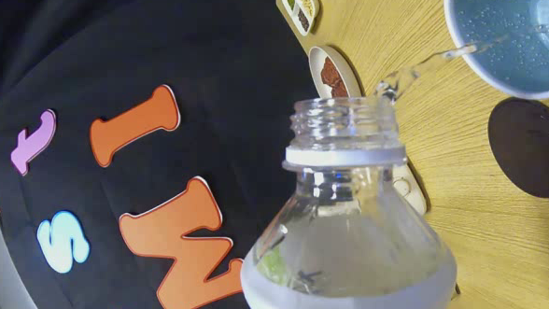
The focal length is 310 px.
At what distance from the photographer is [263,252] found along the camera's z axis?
8.5cm

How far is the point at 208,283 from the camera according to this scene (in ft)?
2.36

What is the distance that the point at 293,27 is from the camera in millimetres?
705

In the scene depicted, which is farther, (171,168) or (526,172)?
(171,168)

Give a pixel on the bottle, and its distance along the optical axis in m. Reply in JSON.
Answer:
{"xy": [348, 288], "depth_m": 0.065}

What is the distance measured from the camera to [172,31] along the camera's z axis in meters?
0.86

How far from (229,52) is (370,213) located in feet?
2.76

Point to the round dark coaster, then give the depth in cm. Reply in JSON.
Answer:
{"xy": [532, 147], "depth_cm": 20.0}

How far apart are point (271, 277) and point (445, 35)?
303 millimetres

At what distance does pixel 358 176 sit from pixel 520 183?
0.26 meters

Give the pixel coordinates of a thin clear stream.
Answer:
(435,63)

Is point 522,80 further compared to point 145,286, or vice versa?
point 145,286

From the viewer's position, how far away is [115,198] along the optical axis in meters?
0.79

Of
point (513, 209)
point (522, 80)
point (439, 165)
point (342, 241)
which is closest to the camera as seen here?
point (342, 241)

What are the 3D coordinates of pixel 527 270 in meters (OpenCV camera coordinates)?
(0.288, 0.142, 0.237)

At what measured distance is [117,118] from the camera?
83.8 cm

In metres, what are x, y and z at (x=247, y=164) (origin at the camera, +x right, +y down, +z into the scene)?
(-0.066, 0.027, 0.758)

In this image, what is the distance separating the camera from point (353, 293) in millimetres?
63

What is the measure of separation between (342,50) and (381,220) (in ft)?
1.52

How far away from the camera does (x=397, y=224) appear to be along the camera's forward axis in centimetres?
7.6

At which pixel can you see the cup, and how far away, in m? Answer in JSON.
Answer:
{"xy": [542, 26], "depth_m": 0.125}
